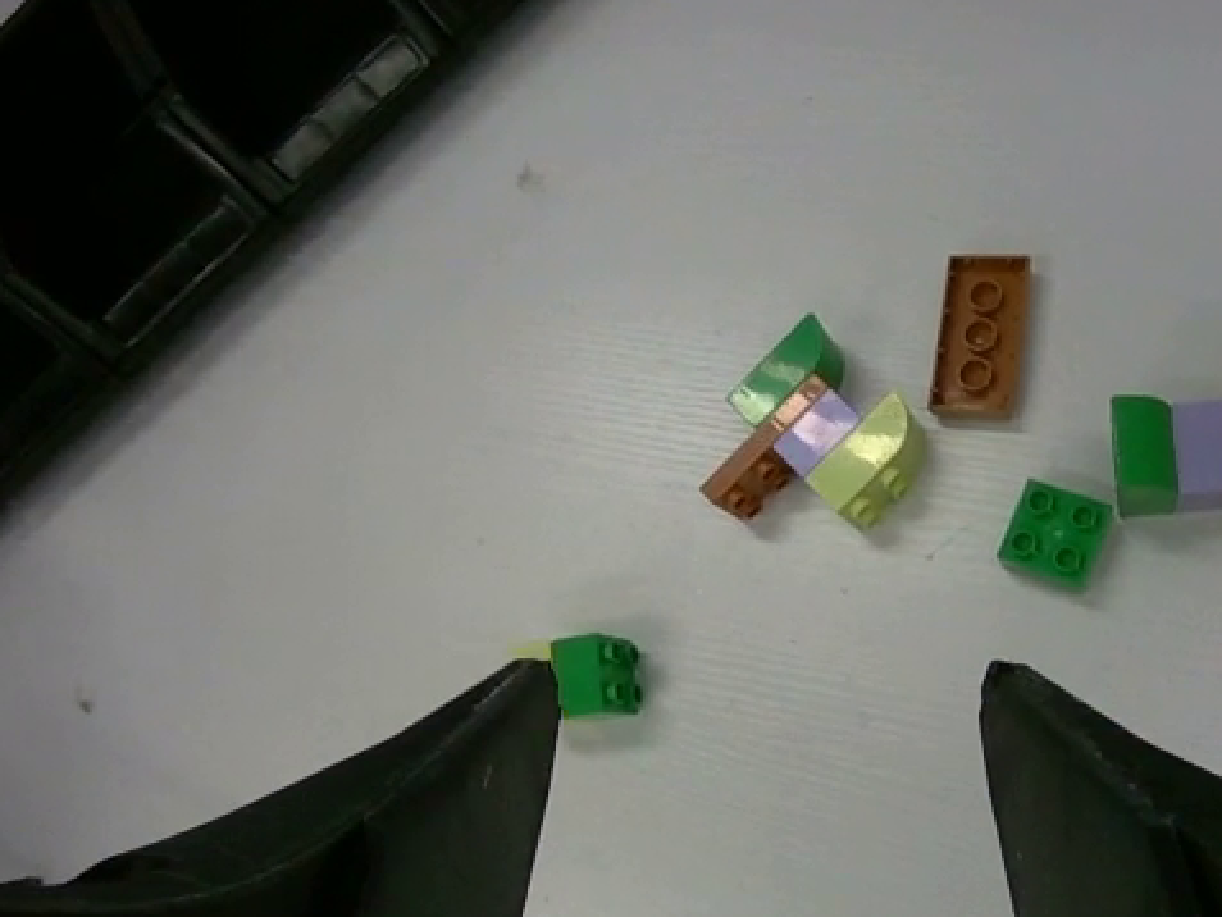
Query: If the items were numbered upward starting from the bottom of the picture, which of the flat brown oblong brick seen at (982, 334) or the small green-and-lime brick seen at (595, 672) gets the smaller number?
Result: the small green-and-lime brick
Query: In a horizontally flipped, selfie-style version of this photo, is the small square green brick seen at (1059, 531) on the right or left?
Result: left
Query: If a vertical line swept across the image from right to left, which would it hit last: the small square green brick seen at (1059, 531) or the small green-and-lime brick seen at (595, 672)?
Result: the small green-and-lime brick
Query: Viewed upside down, would the small square green brick seen at (1059, 531) look lower in the photo than the flat brown oblong brick seen at (982, 334)?
Result: no
Query: To pass between the flat brown oblong brick seen at (982, 334) and the small green-and-lime brick seen at (595, 672) without going around either, which side of the small green-and-lime brick seen at (595, 672) should the fingers skim past, right or left?
Result: right
